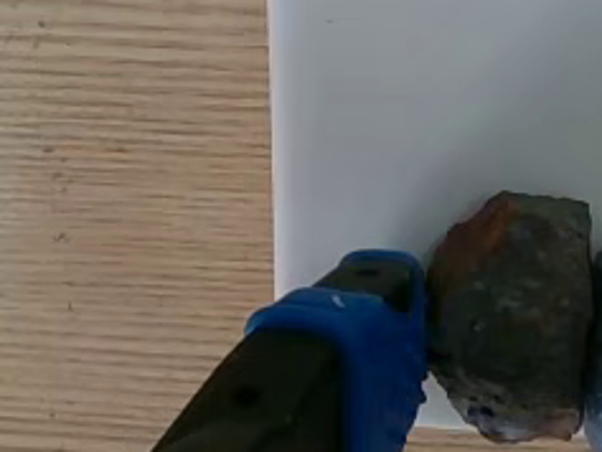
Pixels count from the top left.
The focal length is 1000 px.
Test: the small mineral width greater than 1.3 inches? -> No.
